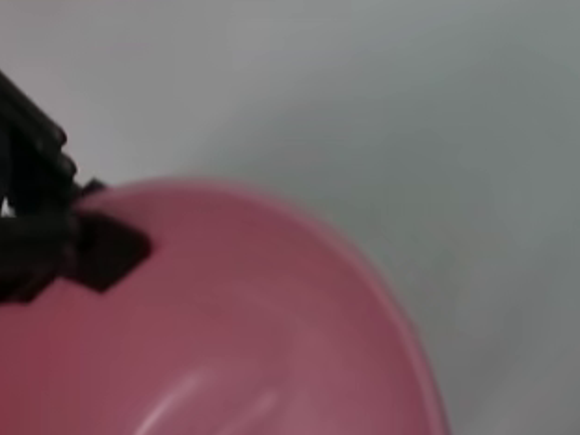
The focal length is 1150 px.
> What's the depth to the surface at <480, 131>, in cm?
roughly 31.1 centimetres
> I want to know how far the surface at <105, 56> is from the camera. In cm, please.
roughly 35.9 centimetres
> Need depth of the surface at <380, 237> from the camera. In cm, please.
roughly 31.4 centimetres
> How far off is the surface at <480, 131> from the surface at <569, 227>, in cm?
roughly 3.6 centimetres
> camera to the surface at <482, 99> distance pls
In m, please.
roughly 0.313 metres
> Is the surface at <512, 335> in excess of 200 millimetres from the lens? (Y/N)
Y
